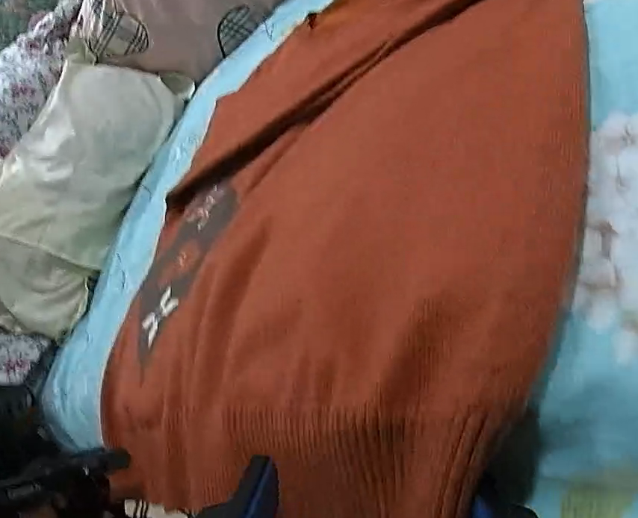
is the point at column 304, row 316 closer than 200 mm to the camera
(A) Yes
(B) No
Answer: A
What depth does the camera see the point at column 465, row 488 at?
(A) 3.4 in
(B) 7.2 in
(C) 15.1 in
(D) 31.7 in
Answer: A
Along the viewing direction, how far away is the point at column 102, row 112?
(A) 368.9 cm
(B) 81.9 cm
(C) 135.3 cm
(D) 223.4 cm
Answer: B
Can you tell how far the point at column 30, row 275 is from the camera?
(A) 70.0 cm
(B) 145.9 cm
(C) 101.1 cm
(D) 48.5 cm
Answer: A
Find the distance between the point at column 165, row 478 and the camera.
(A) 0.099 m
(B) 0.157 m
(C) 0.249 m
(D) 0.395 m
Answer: C
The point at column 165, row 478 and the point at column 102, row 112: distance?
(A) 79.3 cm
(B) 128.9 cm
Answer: A
